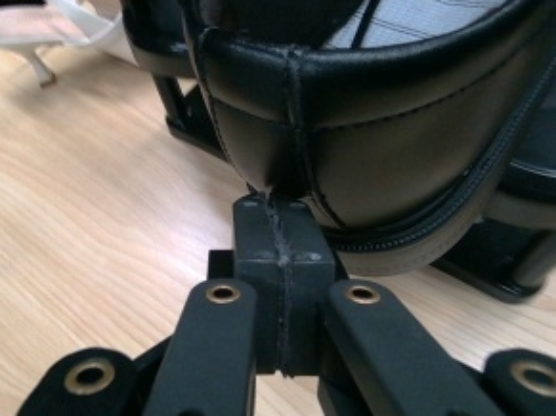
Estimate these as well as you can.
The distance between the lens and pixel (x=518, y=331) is 22.7cm.
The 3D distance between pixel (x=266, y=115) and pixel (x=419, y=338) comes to 5.0cm.
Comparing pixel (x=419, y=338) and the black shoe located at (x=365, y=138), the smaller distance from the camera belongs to pixel (x=419, y=338).
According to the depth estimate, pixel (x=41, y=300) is 25.8cm from the camera.
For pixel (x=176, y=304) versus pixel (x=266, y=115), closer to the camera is pixel (x=266, y=115).
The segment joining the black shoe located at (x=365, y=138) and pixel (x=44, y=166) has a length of 31.4cm.
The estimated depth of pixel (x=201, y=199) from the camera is 28.9cm.
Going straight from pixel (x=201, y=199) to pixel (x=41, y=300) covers 12.6cm.
